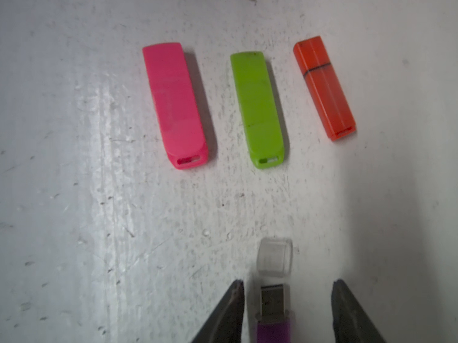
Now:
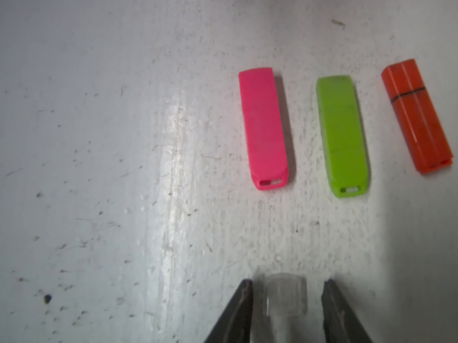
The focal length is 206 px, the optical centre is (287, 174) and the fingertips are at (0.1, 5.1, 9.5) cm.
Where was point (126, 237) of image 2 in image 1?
[23, 237]
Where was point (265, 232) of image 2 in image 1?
[190, 210]
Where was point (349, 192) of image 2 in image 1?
[270, 163]
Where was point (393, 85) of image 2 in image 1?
[303, 61]
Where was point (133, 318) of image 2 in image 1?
[46, 320]
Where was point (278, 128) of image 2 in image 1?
[192, 106]
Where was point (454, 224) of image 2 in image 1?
[360, 181]
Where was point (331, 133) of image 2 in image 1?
[247, 108]
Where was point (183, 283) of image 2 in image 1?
[104, 273]
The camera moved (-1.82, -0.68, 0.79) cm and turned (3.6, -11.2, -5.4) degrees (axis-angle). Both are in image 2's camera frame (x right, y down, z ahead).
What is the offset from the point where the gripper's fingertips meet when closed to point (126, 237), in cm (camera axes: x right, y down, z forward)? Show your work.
Match in image 1: (23, 237)
Lens distortion: small
With the camera's turn undone = (23, 237) rotated by (-3.6, 11.2, 5.4) degrees = (102, 219)
Parallax in x = 102 - 126 = -24 px
Pixels from centre = 102 - 287 = -185 px
Depth = (focal length * move right - pixels from centre * move ahead) / parallax = (206 * (-1.82) - (-185) * 0.79) / (-24) = (-374.92 - (-146.15)) / (-24) = -228.77 / (-24) = 9.5 cm
Right of the camera ≈ -7.5 cm
Down from the camera ≈ 2.7 cm
From the fingertips = (right, down, depth) - fingertips = (-7.5, 2.7, 9.5) - (0.1, 5.1, 9.5) = (-7.6, -2.4, 0.0) cm
Would the fingertips close on that exact spot? no
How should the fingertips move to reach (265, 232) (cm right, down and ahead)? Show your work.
Match in image 1: (190, 210)
Lens distortion: small
With the camera's turn undone = (190, 210) rotated by (-3.6, 11.2, 5.4) degrees = (231, 214)
Parallax in x = 231 - 265 = -34 px
Pixels from centre = 231 - 287 = -56 px
Depth = (focal length * move right - pixels from centre * move ahead) / parallax = (206 * (-1.82) - (-56) * 0.79) / (-34) = (-374.92 - (-44.24)) / (-34) = -330.68 / (-34) = 9.7 cm
Right of the camera ≈ -1.1 cm
Down from the camera ≈ 2.6 cm
From the fingertips = (right, down, depth) - fingertips = (-1.1, 2.6, 9.7) - (0.1, 5.1, 9.5) = (-1.2, -2.5, 0.2) cm
Would the fingertips close on that exact spot? no
